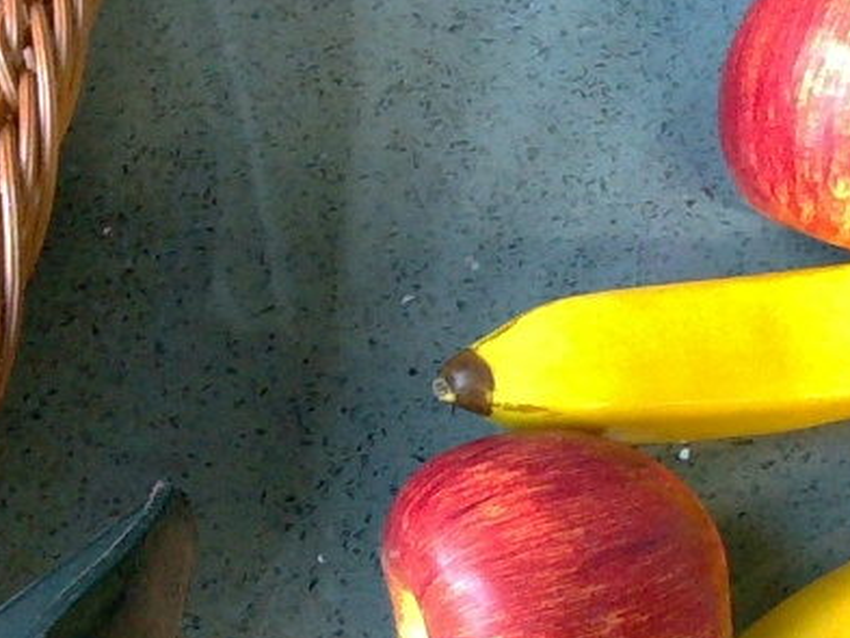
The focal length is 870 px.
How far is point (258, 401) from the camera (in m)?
0.219
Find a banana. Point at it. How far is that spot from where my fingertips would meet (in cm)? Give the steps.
Where the fingertips would meet: pixel (533, 517), depth ≈ 10.2 cm
Banana: pixel (721, 357), depth ≈ 19.7 cm
Forward = object depth - fingertip depth = 19.7 - 10.2 = 9.5 cm
Right of the fingertips ≈ 5.1 cm
Down from the fingertips ≈ -1.6 cm
Distance = √(forward² + right² + down²) = √(9.5² + 5.1² + (-1.6)²) = 10.9 cm
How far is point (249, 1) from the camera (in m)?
0.248
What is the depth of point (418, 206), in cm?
23.7
